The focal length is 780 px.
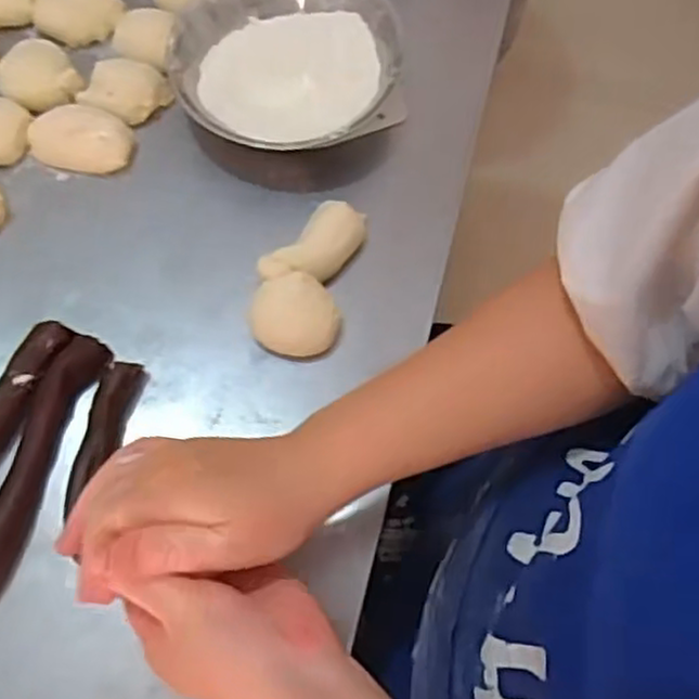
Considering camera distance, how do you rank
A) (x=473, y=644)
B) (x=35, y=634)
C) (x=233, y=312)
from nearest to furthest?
(x=473, y=644) → (x=35, y=634) → (x=233, y=312)

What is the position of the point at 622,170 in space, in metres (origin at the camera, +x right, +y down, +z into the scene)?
(0.129, -0.086, 0.381)

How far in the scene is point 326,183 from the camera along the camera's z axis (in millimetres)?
645

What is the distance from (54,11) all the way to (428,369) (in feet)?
1.673

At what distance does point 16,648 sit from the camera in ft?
1.654

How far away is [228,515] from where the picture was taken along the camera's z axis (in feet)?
1.235

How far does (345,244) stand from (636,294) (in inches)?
10.32

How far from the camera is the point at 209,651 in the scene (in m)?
0.356

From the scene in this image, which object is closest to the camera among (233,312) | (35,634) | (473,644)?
(473,644)

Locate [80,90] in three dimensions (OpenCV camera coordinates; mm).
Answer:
(-233, -223, 649)

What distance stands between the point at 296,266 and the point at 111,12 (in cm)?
31.0

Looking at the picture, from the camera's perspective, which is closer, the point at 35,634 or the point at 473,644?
the point at 473,644

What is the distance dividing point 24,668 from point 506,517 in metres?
0.323

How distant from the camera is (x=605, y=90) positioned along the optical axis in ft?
5.636

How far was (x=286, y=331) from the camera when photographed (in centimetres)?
56.6

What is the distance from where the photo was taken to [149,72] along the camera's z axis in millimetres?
651

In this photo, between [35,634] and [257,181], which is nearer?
[35,634]

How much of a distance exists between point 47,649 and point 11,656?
0.022m

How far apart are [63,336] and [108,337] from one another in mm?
36

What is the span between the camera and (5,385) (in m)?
0.541

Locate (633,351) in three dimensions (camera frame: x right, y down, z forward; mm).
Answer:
(131, 0, 376)

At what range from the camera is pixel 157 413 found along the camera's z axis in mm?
566

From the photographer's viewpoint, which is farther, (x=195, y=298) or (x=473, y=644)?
(x=195, y=298)
